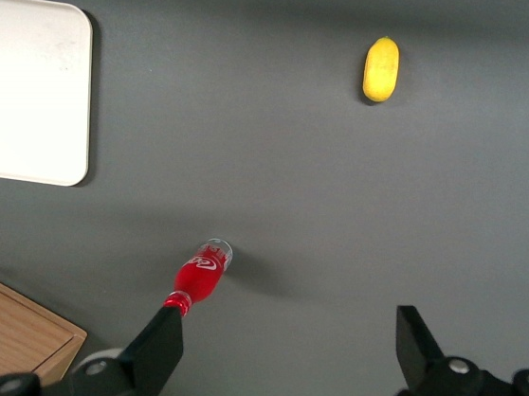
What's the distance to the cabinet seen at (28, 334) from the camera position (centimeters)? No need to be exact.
About 55 centimeters.
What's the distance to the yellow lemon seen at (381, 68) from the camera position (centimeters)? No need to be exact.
About 50 centimeters.
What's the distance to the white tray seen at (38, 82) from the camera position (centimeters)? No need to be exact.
About 55 centimeters.
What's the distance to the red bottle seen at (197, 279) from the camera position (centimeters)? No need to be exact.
About 46 centimeters.
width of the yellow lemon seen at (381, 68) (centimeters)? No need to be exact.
About 5 centimeters.
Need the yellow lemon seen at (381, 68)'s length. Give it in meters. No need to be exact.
About 0.09 meters.
